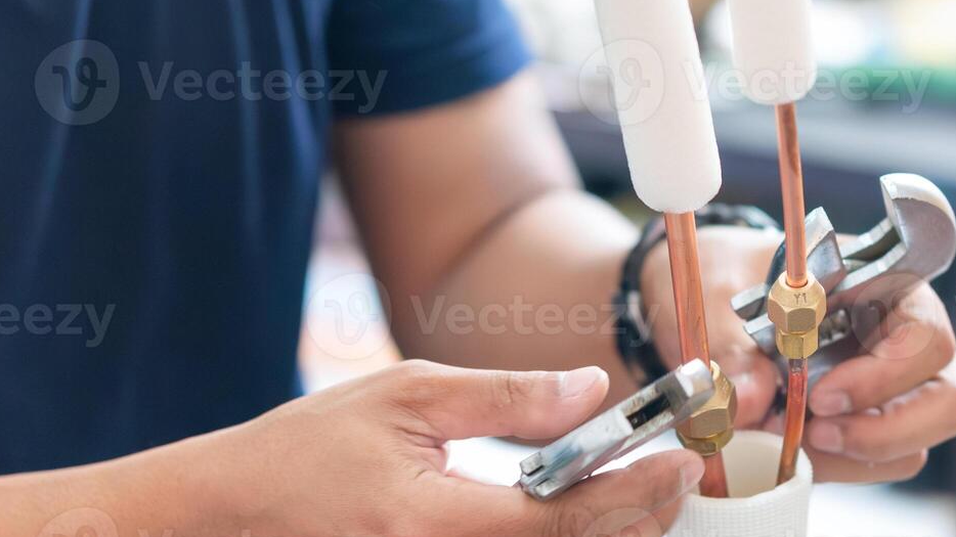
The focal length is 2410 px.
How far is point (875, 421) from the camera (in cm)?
109.5
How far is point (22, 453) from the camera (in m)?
1.133
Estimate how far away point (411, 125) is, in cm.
132.6
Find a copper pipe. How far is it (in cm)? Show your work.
Location: (794, 276)
Edge pixels: (788, 102), (791, 475)
Apparent size = √((791 − 788)² + (475 − 102)²) = 373 px
Actual size ≈ 14.5 cm
Depth = focal length × actual size ÷ apparent size = 2410 × 14.5 ÷ 373 = 93.7 cm
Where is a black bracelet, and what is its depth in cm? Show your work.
Location: (635, 300)
Edge pixels: (618, 356), (723, 203)
Apparent size = √((723 − 618)² + (356 − 203)²) = 186 px
Actual size ≈ 9.2 cm
Depth = focal length × actual size ÷ apparent size = 2410 × 9.2 ÷ 186 = 119.2 cm
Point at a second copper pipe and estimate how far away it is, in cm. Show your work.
Location: (694, 321)
Edge pixels: (676, 213), (718, 495)
Apparent size = √((718 − 676)² + (495 − 213)²) = 285 px
Actual size ≈ 11.3 cm
Depth = focal length × actual size ÷ apparent size = 2410 × 11.3 ÷ 285 = 95.6 cm
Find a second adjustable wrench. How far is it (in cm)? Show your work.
Location: (862, 270)
Edge pixels: (763, 351), (947, 202)
Apparent size = √((947 − 763)² + (351 − 202)²) = 237 px
Actual size ≈ 10.1 cm
Depth = focal length × actual size ÷ apparent size = 2410 × 10.1 ÷ 237 = 102.7 cm
